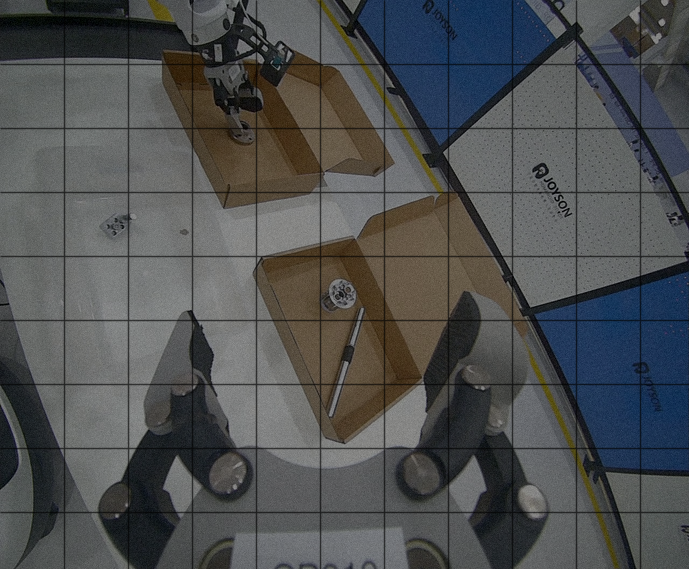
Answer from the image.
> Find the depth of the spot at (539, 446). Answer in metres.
Approx. 1.505 meters.
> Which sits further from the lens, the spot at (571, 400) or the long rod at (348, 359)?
The spot at (571, 400).
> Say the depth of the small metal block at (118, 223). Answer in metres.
Approx. 0.379 meters.
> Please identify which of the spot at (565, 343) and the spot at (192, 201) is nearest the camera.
The spot at (192, 201).
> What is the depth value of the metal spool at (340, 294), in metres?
Approx. 0.475 meters.
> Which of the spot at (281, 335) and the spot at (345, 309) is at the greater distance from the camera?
The spot at (345, 309).
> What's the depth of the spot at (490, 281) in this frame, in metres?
Approx. 0.536 meters.
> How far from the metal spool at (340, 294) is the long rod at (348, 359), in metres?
Approx. 0.119 meters.
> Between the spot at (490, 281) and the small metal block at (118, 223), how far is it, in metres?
Approx. 0.677 meters.
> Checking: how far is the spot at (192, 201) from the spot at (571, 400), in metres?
Approx. 2.512 meters.
